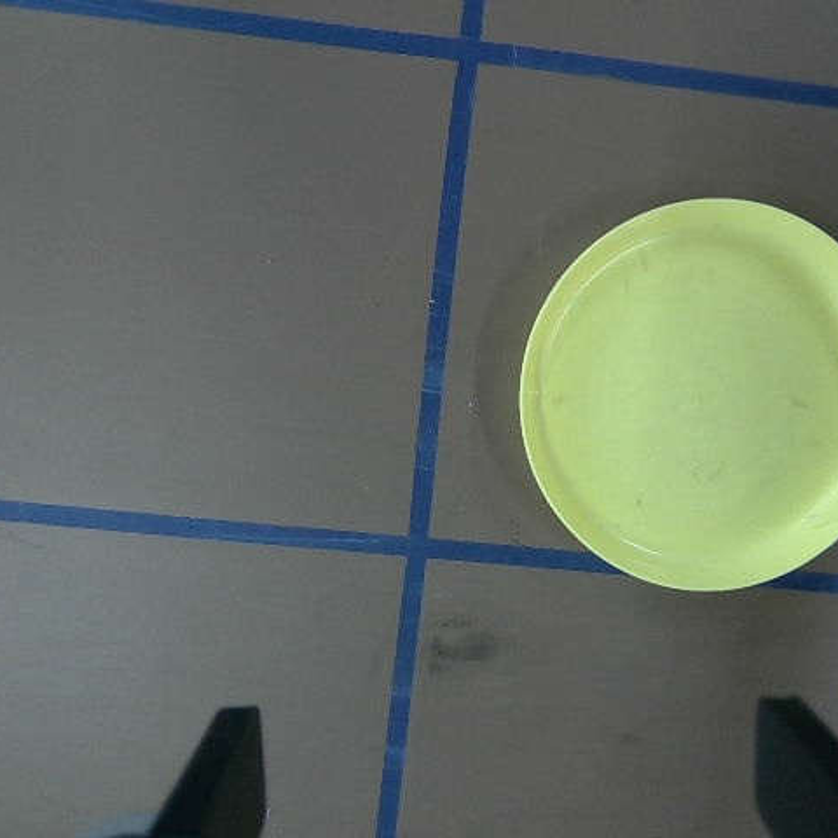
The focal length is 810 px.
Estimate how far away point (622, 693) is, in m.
0.41
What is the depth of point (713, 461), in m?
0.40
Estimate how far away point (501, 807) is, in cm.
40.7
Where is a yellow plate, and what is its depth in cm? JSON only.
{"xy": [711, 383], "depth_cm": 39.2}
